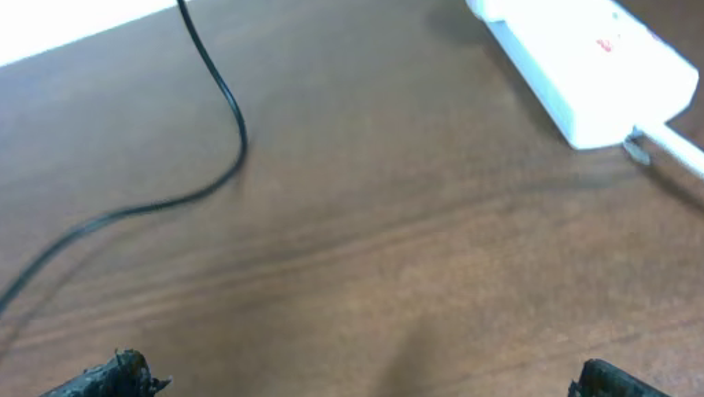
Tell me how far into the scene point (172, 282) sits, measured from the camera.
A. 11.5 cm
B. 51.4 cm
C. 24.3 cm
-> C
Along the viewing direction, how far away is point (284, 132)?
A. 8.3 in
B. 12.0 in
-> B
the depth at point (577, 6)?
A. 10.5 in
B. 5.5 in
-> A
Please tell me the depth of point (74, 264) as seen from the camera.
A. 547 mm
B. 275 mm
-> B
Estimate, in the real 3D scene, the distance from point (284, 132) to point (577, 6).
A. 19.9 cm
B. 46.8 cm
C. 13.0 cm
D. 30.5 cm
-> A
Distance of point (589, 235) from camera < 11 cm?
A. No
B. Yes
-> A
